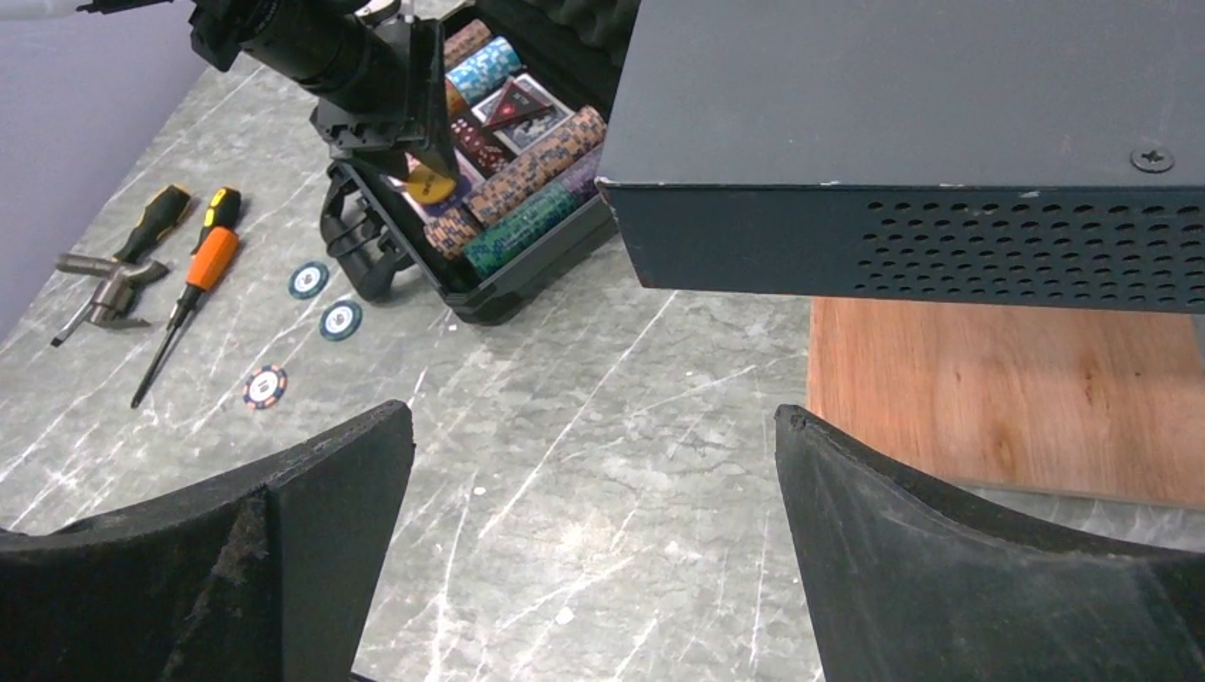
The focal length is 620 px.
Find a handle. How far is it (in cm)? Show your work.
Pixel: (165, 209)
Edges: (117, 259), (185, 192)
Span in the image = √((185 − 117)² + (259 − 192)²) = 95 px
Actual span ≈ 9.5 cm
Distance from the camera = focal length × actual span / span in the image = 620 × 9.5 / 95 = 62.0 cm
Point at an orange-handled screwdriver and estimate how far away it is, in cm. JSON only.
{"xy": [215, 255], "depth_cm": 59.1}
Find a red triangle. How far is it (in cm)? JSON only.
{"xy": [520, 105], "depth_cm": 57.2}
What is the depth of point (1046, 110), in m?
0.113
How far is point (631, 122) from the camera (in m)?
0.137
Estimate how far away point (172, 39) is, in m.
0.780
